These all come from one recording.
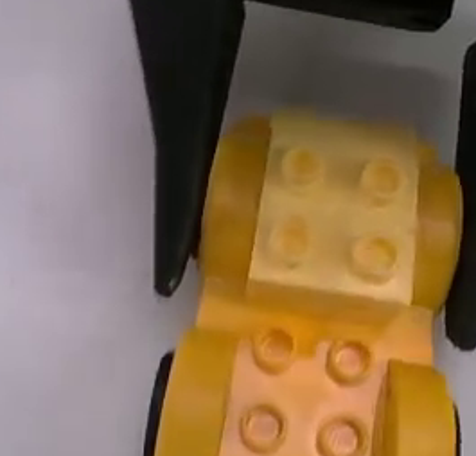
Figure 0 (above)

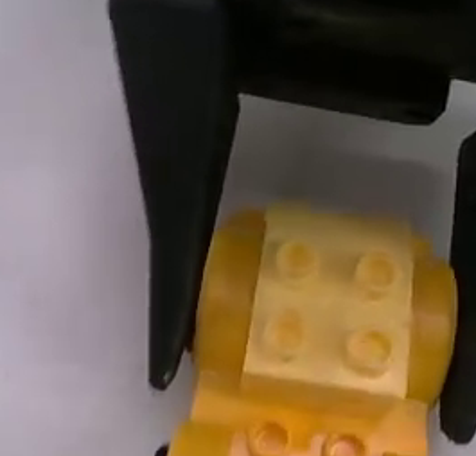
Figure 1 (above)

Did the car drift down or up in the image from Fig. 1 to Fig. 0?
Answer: up
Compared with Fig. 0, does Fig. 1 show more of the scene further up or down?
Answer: up
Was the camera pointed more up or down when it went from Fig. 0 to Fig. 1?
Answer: up
